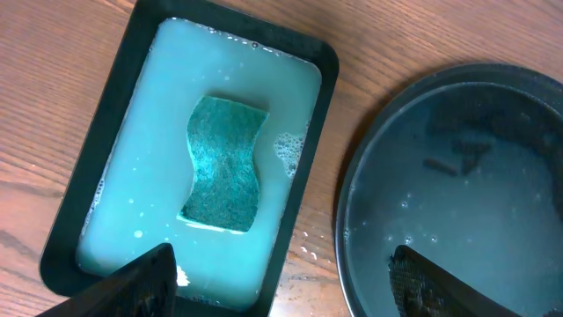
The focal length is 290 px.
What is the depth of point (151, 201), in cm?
26.8
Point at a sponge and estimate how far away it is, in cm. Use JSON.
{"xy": [225, 122], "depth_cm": 25.5}
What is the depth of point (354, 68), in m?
0.31
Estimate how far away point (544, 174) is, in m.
0.33
